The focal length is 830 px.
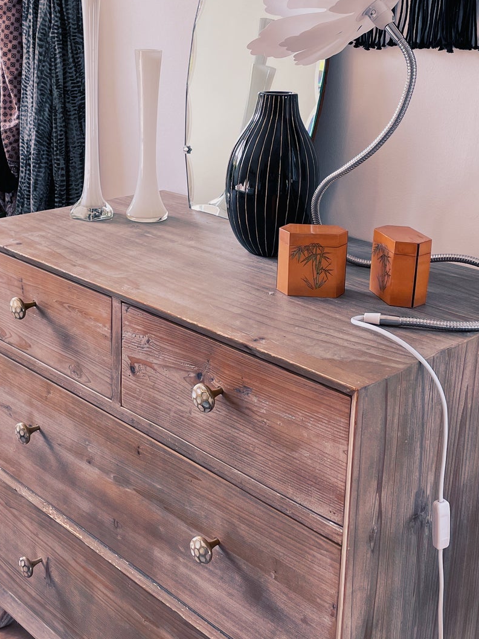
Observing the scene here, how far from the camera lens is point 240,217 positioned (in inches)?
49.0

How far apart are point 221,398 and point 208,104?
671 mm

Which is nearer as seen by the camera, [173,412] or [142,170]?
[173,412]

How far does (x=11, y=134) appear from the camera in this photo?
6.34 ft

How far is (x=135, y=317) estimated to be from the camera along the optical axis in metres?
1.13

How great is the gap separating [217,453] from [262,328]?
7.3 inches

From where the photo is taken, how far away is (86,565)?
1371 mm

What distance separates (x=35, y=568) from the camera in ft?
4.93

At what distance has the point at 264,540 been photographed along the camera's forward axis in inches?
41.4

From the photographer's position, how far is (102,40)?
5.80ft

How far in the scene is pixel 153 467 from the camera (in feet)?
3.87

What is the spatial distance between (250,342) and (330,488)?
7.2 inches

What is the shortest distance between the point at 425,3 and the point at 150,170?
1.71 feet

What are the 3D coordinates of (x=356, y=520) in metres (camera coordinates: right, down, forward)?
(0.13, 0.22, 0.94)

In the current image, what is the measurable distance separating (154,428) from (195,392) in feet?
0.48

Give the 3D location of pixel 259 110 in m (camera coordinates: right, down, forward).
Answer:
(0.03, -0.31, 1.21)

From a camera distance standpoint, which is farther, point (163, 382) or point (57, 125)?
point (57, 125)

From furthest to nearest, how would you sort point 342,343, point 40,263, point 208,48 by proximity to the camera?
point 208,48, point 40,263, point 342,343

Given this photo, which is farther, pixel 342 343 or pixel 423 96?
pixel 423 96

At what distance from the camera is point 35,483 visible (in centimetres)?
144

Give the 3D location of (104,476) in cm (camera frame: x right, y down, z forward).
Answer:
(-20, 24, 128)

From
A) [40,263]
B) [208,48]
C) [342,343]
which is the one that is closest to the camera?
[342,343]

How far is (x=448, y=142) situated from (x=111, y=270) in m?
0.54
